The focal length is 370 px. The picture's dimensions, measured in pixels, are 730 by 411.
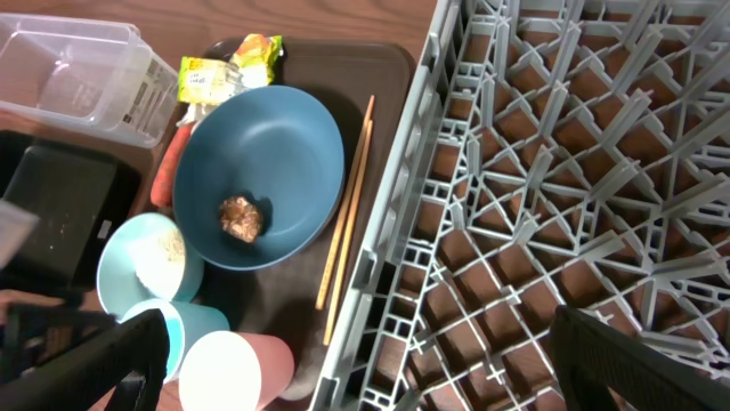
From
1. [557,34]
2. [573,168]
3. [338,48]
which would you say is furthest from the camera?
[338,48]

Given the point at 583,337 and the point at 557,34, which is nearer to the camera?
the point at 583,337

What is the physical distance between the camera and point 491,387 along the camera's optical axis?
312mm

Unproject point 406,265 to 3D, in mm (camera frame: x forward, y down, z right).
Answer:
(356, 59, 43)

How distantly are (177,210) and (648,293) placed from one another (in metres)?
0.45

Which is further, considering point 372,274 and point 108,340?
point 372,274

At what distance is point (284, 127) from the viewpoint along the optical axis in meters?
0.44

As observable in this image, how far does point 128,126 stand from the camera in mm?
455

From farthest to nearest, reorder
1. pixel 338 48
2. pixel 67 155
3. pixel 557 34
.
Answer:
1. pixel 67 155
2. pixel 338 48
3. pixel 557 34

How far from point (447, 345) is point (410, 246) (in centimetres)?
9.4

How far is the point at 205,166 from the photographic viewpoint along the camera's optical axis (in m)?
0.44

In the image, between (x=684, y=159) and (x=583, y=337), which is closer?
(x=583, y=337)

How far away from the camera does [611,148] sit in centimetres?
32.3

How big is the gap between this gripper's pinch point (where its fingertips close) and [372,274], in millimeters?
200

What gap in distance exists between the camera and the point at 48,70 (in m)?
0.61

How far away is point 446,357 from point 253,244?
22.8 cm

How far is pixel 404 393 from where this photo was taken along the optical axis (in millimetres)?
323

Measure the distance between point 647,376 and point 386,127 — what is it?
0.36m

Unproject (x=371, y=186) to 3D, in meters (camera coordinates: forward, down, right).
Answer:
(0.394, -0.018, 0.010)

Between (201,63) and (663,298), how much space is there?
529mm

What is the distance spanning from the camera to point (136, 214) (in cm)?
48.0

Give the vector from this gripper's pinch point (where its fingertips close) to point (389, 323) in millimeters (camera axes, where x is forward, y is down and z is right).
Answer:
(251, 77, 26)

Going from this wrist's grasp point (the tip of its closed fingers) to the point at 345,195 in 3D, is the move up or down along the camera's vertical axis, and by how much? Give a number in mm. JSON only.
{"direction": "up", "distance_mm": 43}

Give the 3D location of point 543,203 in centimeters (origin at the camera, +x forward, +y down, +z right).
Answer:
(33.2, 0.0, 16.4)

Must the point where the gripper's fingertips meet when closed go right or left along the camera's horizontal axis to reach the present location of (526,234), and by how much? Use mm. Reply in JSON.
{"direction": "right", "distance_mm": 135}

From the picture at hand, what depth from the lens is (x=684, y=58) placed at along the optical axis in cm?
32.8

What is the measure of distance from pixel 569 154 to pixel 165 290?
0.45 metres
